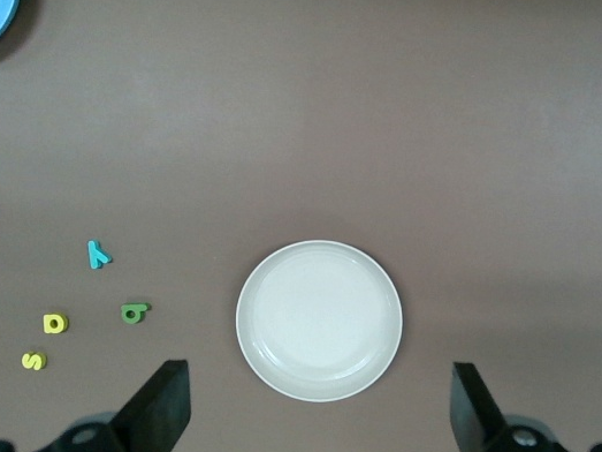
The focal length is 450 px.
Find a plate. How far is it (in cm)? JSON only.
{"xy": [319, 313], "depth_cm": 55.0}
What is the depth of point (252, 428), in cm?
56.8
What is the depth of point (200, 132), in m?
0.54
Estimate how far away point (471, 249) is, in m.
0.55
